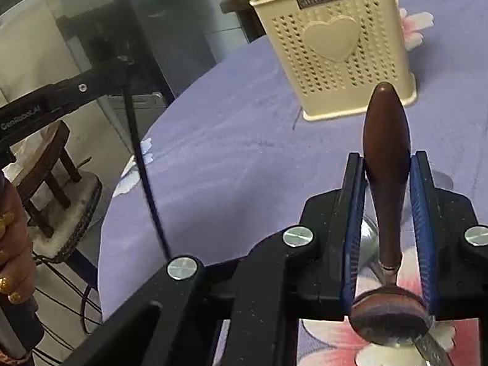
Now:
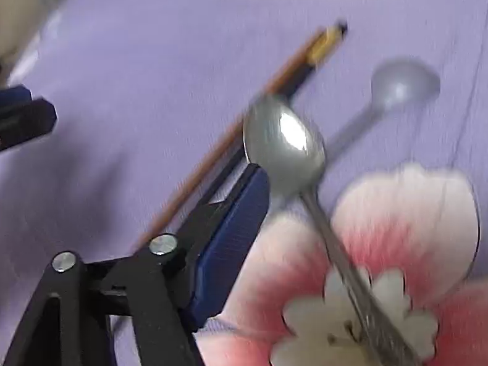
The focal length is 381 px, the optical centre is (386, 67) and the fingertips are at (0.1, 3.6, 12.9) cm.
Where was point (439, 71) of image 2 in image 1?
[452, 174]
